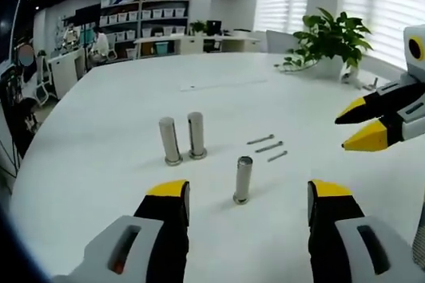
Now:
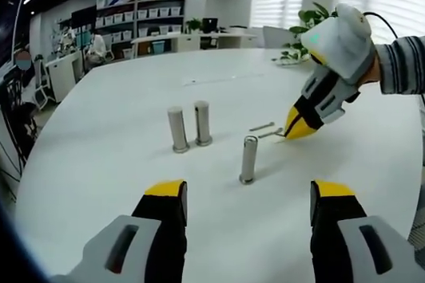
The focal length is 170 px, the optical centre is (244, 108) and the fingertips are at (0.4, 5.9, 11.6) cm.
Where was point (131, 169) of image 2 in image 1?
[122, 179]
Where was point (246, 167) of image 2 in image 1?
[240, 187]
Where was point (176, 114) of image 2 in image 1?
[168, 126]
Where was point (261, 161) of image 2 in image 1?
[257, 179]
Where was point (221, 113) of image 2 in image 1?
[218, 123]
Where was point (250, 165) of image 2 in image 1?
[244, 185]
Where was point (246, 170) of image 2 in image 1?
[240, 190]
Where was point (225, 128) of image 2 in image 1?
[222, 140]
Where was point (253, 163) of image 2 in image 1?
[247, 183]
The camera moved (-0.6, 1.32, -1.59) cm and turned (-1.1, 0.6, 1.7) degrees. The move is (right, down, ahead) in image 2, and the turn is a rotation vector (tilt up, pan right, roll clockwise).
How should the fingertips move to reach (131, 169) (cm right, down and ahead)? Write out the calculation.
Match in image 1: (122, 179)
Lens distortion: too large to triangulate
Depth ≈ 18.0 cm
Right of the camera ≈ -15.2 cm
Down from the camera ≈ 8.1 cm
From the fingertips = (right, down, depth) - fingertips = (-15.2, 8.1, 18.0) - (0.4, 5.9, 11.6) = (-15.6, 2.2, 6.4) cm
Would the fingertips close on that exact spot? no
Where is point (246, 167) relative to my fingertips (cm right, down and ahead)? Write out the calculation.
Match in image 1: (240, 187)
Lens distortion: too large to triangulate
Depth ≈ 17.9 cm
Right of the camera ≈ 0.2 cm
Down from the camera ≈ 6.5 cm
From the fingertips = (right, down, depth) - fingertips = (0.2, 6.5, 17.9) - (0.4, 5.9, 11.6) = (-0.2, 0.6, 6.3) cm
Would the fingertips close on that exact spot? no
